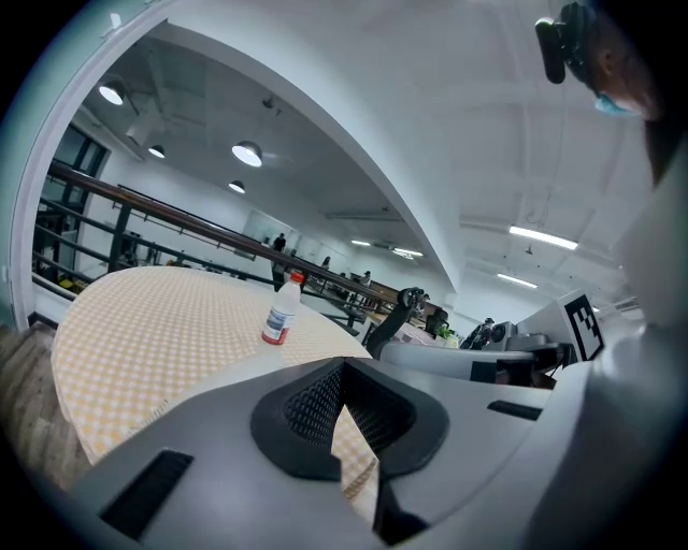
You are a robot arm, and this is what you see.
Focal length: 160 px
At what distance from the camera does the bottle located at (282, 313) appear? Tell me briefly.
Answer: The camera is separated from the bottle located at (282, 313) by 0.38 metres.
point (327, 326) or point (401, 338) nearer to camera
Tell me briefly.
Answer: Measured from the camera, the closer of point (327, 326) and point (401, 338) is point (327, 326).
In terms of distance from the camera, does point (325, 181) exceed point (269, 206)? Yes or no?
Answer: No.
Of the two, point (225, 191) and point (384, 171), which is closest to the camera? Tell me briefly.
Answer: Of point (225, 191) and point (384, 171), the camera is closer to point (384, 171).
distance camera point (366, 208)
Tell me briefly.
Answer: Point (366, 208) has a depth from the camera of 4.97 metres.
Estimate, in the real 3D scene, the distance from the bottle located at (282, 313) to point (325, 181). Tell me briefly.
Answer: Measured point to point, the bottle located at (282, 313) and point (325, 181) are 4.76 metres apart.
